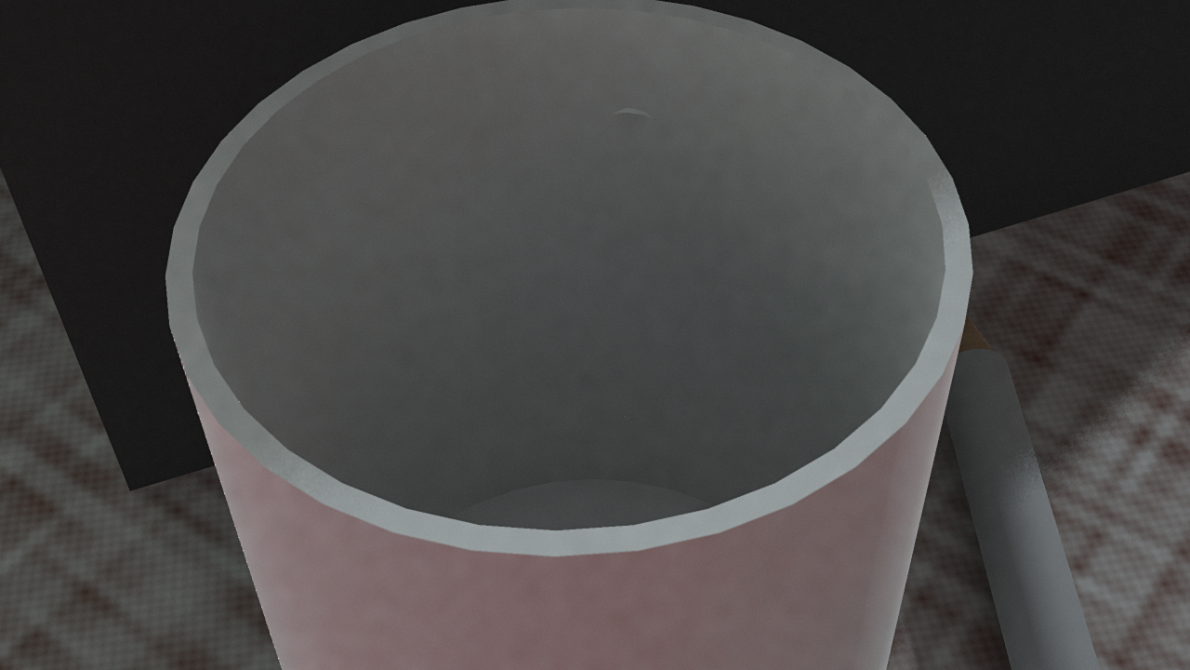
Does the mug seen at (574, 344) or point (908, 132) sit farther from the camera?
mug seen at (574, 344)
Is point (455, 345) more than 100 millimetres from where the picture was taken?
yes
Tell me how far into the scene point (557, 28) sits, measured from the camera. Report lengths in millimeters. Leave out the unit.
208
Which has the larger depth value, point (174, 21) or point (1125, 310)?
point (1125, 310)
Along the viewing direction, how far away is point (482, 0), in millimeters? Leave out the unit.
240
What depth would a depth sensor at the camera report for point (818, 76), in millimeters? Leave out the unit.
196
